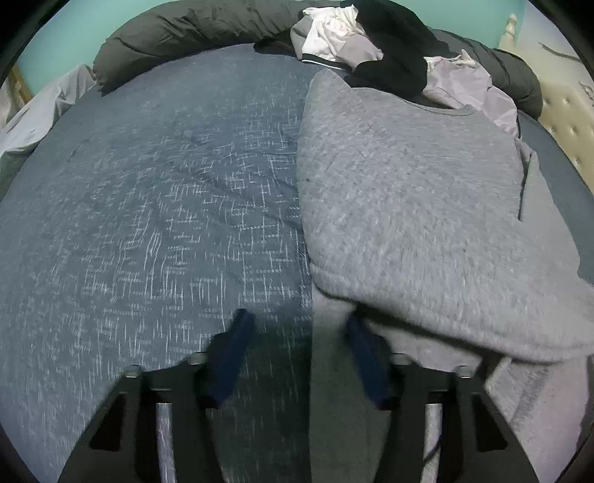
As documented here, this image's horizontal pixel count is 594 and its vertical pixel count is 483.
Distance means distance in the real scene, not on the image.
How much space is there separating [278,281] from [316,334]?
0.040 meters

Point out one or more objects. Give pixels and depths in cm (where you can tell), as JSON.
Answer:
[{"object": "sweater", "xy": [408, 193], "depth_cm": 15.5}, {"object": "rolled duvet", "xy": [178, 26]}, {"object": "bed", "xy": [148, 222], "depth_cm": 15.5}]

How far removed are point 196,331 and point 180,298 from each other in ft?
0.078

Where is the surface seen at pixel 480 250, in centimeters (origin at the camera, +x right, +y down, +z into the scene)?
(14.7, -0.2, 14.0)

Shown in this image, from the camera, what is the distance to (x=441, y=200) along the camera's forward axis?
0.533 ft

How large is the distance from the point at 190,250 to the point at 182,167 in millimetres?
94

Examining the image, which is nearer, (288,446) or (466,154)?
(288,446)

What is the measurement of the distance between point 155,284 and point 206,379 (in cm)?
9.3

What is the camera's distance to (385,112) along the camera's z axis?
229 millimetres

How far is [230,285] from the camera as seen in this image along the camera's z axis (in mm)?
137

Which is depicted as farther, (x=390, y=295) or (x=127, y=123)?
(x=127, y=123)

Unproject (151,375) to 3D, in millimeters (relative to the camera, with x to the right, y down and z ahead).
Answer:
(-56, 47, 66)

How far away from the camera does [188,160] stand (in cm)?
19.0

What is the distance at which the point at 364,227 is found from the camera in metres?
0.132

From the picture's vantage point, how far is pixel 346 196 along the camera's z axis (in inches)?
5.48

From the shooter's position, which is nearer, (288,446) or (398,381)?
(398,381)

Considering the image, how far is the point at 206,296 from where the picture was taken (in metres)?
0.133

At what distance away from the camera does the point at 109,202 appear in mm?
165
